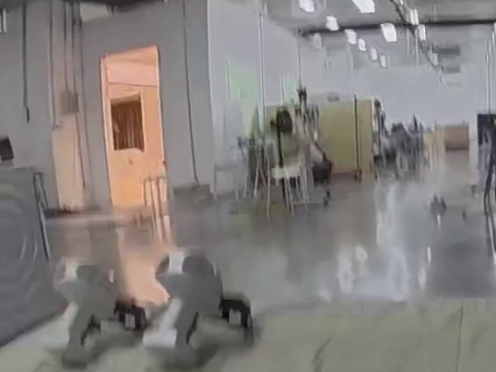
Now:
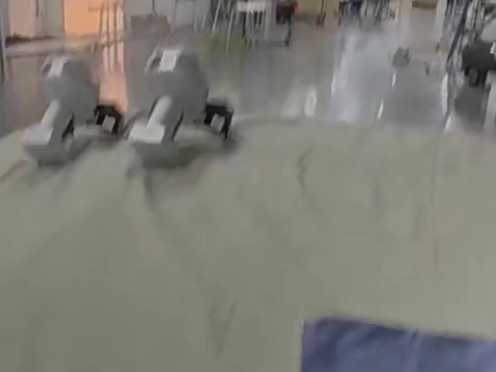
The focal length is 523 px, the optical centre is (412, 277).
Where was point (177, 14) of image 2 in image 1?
[218, 182]
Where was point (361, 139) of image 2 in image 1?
[382, 320]
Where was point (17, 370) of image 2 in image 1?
out of view
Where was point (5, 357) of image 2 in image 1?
out of view
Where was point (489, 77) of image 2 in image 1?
out of view
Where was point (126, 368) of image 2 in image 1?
out of view
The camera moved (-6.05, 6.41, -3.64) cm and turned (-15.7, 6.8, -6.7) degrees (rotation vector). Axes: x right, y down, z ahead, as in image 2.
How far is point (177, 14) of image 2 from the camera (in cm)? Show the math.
Match in image 1: (218, 182)
Lens distortion: too large to triangulate
Depth by eye ~ 560.2 cm
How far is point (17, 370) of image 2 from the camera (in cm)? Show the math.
Match in image 1: out of view, so can't triangulate
Depth by eye ~ 35.6 cm
